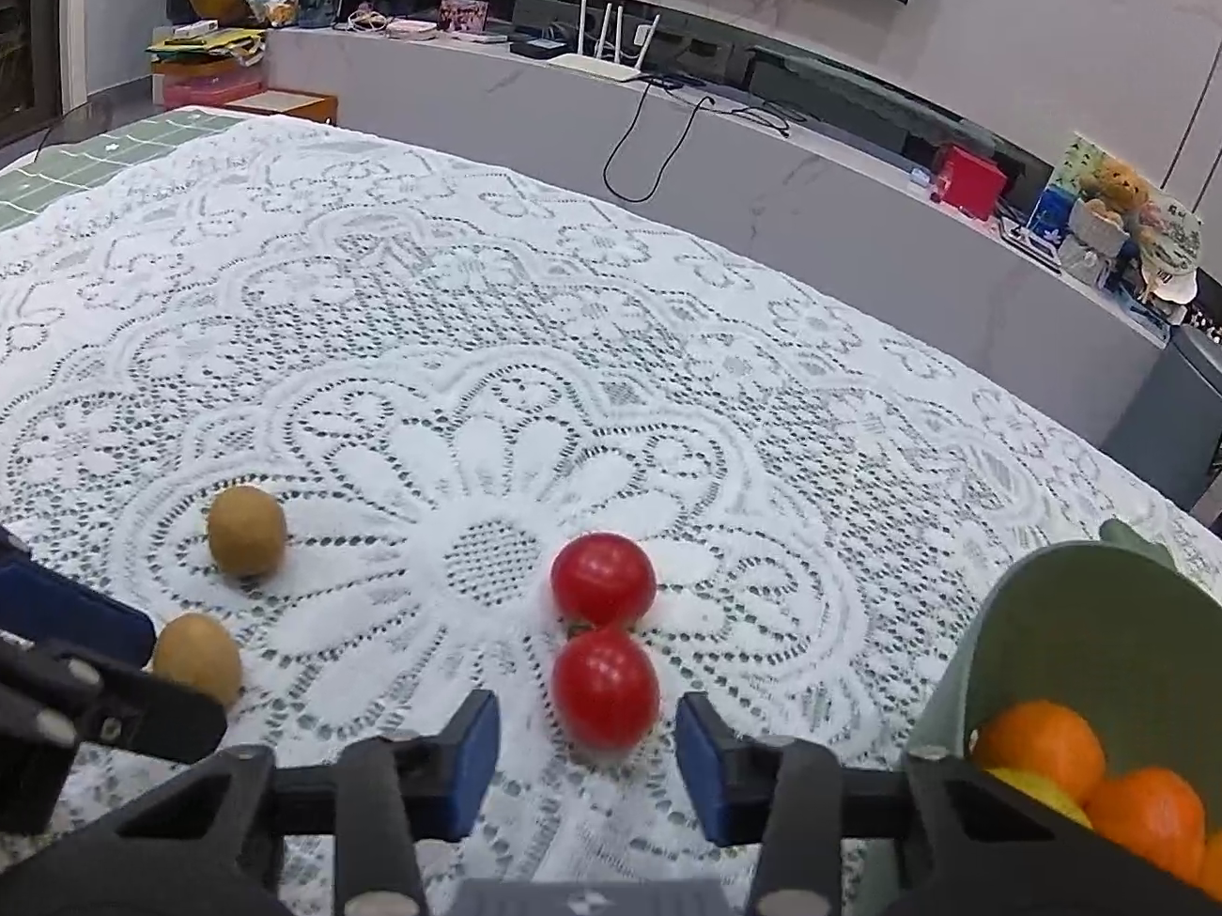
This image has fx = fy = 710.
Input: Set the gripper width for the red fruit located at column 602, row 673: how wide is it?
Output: Maybe 2.7 centimeters.
